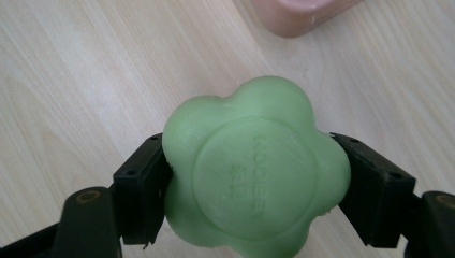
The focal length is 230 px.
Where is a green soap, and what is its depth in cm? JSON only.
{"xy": [261, 178], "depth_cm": 6.6}
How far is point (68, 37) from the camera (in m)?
0.158
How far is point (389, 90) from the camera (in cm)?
15.5
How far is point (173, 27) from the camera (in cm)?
15.7
